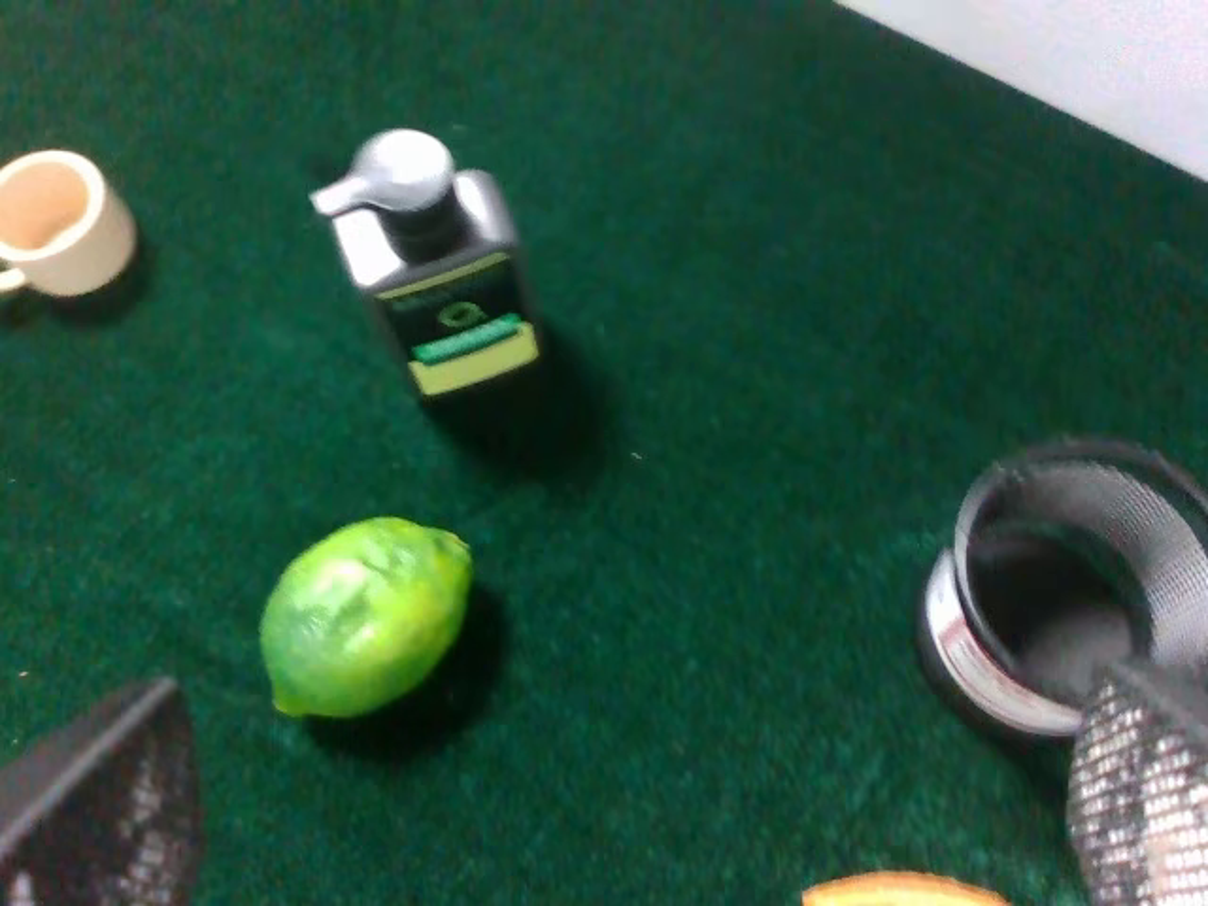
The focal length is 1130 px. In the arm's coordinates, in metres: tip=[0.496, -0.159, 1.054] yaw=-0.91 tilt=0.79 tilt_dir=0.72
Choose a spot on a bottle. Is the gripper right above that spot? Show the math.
Bottle: pixel (425, 231)
Going straight down, the gripper lands at: (671, 882)
Gap right in the picture ~ -0.076 m
Gap up in the picture ~ 0.206 m
Picture right, in the arm's axes = (cos(yaw), sin(yaw)) = (cos(-0.91), sin(-0.91)) = (0.614, -0.790)
Picture up, in the arm's axes = (-sin(yaw), cos(yaw)) = (0.790, 0.614)
Move = gap right * picture right + gap up * picture up = -0.076 * (0.614, -0.790) + 0.206 * (0.790, 0.614) = (0.116, 0.187) m
Target = tip + move = (0.496, -0.159) + (0.116, 0.187) = (0.612, 0.028) m
Length of the move = sqrt(0.116**2 + 0.187**2) = 0.220 m
Lined up (within 0.02 m)? 0.220 >= 0.02, so no
